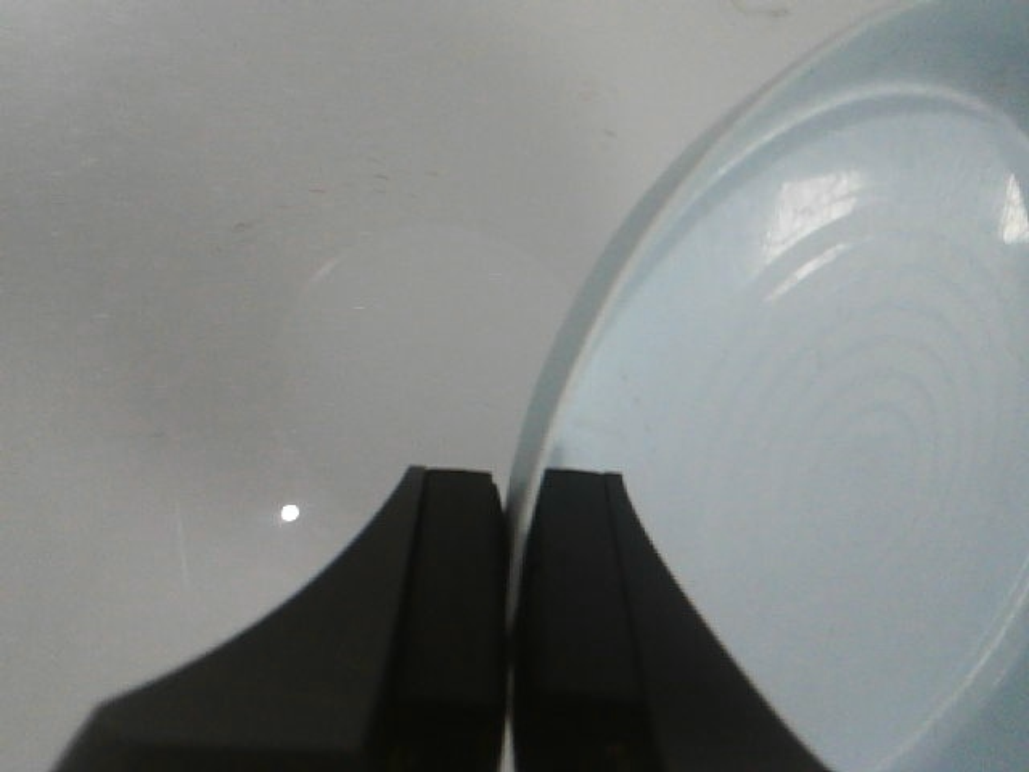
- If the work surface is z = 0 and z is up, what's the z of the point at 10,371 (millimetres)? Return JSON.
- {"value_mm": 0}
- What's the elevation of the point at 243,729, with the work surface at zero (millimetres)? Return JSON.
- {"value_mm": 197}
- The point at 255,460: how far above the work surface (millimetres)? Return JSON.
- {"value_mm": 0}
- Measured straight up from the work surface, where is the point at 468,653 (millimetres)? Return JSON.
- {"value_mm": 190}
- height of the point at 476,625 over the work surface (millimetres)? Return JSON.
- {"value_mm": 186}
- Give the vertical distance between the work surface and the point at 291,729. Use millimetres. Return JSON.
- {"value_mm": 199}
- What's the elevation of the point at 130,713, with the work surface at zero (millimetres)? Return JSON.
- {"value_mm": 192}
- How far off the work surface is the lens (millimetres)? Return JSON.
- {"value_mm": 262}
